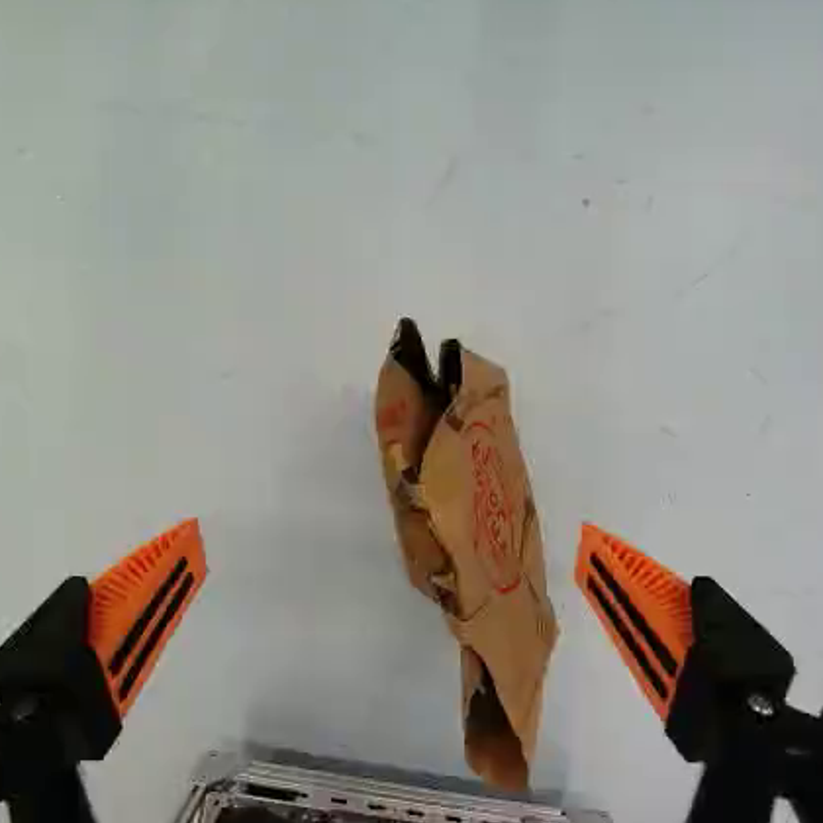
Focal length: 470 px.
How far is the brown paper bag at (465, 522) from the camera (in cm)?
39.6
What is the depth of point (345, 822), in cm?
58.9
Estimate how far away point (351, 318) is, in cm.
70.1
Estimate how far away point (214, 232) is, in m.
0.710
